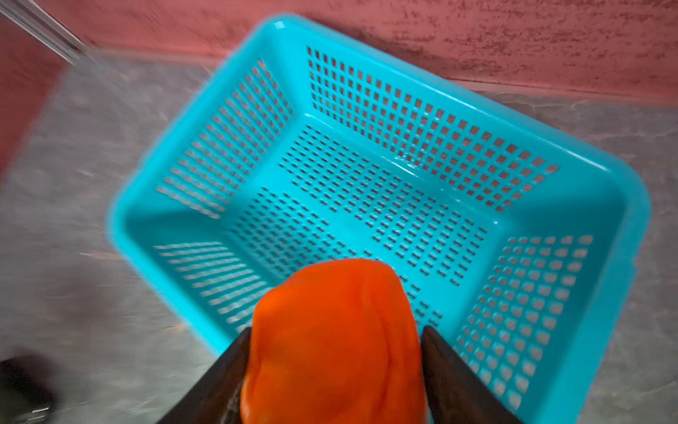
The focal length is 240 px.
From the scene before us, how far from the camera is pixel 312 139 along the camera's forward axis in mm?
330

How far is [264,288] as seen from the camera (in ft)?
0.839

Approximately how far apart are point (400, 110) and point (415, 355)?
21.5 centimetres

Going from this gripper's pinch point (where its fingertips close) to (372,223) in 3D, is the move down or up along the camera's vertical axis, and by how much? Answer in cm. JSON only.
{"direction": "up", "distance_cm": 3.3}

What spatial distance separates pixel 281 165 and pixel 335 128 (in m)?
0.088

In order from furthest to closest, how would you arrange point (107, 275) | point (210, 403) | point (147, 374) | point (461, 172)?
point (107, 275) > point (147, 374) > point (461, 172) > point (210, 403)

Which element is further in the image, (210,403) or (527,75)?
(527,75)

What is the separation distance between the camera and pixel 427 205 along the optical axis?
0.281 m

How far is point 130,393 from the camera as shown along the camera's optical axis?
0.910 ft

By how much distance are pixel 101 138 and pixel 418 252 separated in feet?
1.710

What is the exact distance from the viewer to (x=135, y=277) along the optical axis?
0.316 metres

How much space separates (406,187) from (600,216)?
16.1cm

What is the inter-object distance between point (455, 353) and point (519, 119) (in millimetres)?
183

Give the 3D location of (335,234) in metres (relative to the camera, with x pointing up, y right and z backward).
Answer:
(-0.030, 0.001, -0.286)

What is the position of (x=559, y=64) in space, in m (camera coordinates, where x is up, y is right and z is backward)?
(0.157, 0.263, -0.278)

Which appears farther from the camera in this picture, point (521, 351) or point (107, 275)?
point (107, 275)

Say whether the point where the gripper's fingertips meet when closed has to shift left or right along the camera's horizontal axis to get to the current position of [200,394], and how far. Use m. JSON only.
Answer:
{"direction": "left", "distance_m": 0.037}

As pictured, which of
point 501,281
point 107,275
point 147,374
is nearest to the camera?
point 501,281

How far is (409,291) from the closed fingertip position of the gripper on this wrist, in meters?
0.184

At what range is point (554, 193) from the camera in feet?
0.643

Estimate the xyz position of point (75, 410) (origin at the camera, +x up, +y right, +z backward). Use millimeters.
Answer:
(-224, -309, -282)

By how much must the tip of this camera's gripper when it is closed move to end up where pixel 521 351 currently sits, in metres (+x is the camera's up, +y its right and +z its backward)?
(-0.048, 0.137, -0.080)

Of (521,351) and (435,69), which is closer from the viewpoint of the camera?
(521,351)

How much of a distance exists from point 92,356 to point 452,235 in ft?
1.506

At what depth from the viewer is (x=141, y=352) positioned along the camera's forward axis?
28.9 cm

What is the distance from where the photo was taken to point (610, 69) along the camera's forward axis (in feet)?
0.881

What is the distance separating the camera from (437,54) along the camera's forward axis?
0.303 metres
